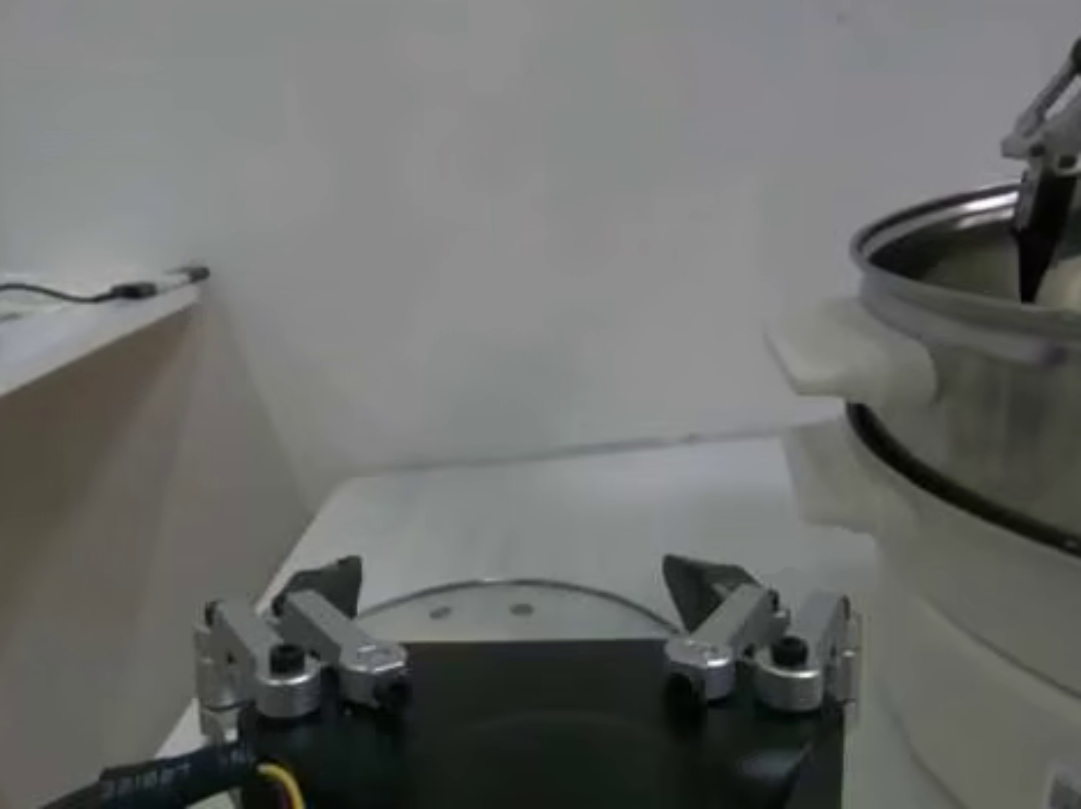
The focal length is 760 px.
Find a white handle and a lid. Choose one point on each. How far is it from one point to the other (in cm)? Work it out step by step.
White handle: pixel (844, 356), depth ≈ 27.3 cm
Lid: pixel (510, 609), depth ≈ 47.3 cm
Difference across the image ≈ 18.6 cm
Depth difference = 47.3 - 27.3 = 20.0 cm
Straight-line distance = √(difference across the image² + depth difference²) = √(18.6² + 20.0²) = 27.3 cm
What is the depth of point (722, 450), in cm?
64.7
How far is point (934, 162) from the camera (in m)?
0.568
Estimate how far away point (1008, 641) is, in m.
0.257
